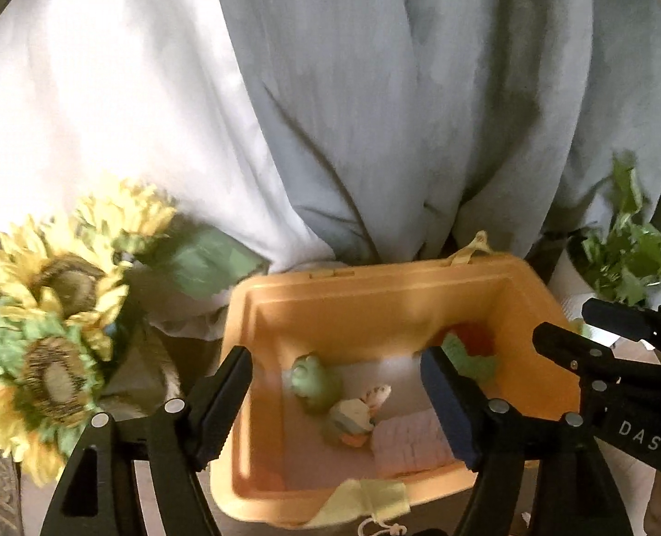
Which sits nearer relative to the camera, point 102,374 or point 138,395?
point 102,374

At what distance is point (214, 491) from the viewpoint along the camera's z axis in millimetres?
107

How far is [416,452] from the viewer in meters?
0.21

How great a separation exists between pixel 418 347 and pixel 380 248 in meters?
0.12

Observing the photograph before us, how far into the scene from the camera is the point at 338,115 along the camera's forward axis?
0.20 m

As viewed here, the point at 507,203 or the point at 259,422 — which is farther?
the point at 507,203

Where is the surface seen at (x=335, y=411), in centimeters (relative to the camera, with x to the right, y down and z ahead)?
(0.4, 13.0, 23.3)

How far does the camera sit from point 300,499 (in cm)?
10.8

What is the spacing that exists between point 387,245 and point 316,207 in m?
0.10

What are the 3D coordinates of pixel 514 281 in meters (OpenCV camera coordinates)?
(0.184, 0.012, 0.242)

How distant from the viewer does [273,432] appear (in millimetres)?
211

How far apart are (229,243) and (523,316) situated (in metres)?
0.29

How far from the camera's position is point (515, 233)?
10.45 inches

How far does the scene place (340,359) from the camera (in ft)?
0.98

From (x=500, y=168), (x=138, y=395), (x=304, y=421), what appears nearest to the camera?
(x=138, y=395)

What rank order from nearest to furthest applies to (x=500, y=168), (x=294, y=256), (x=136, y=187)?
(x=136, y=187) → (x=500, y=168) → (x=294, y=256)

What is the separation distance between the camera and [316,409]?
26.0 cm

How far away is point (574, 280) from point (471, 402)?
26.1cm

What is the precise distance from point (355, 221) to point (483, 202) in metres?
0.14

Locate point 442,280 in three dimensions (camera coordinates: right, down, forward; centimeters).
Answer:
(10.2, 1.1, 24.4)

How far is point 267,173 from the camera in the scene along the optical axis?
282 mm

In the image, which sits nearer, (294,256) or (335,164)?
(335,164)

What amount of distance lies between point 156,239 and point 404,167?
0.679ft
